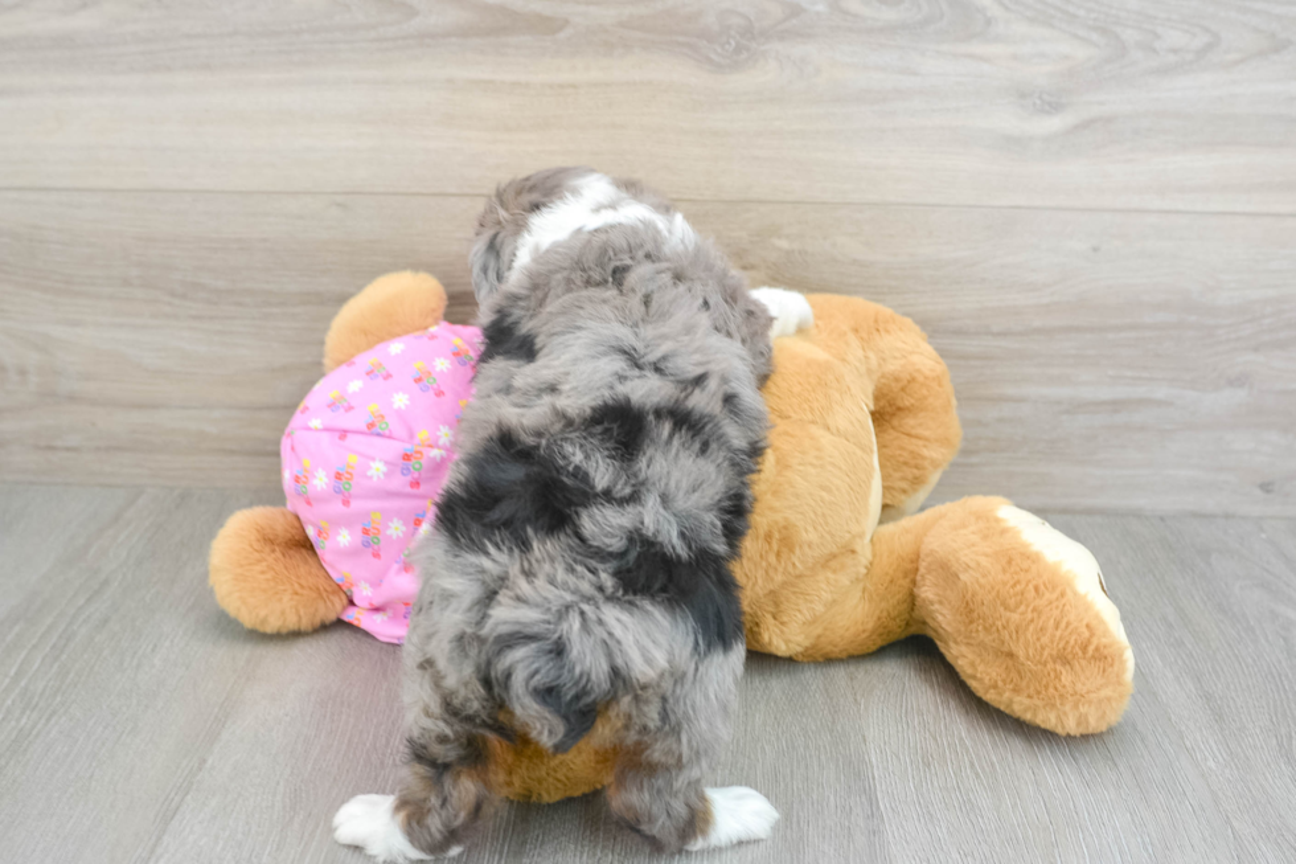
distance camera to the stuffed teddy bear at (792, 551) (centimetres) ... 63.5
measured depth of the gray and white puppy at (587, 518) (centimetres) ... 50.9
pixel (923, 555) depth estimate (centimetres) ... 66.5
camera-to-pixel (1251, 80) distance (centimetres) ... 70.9
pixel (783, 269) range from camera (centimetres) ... 76.0
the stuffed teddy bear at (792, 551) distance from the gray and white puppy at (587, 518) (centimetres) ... 16.2
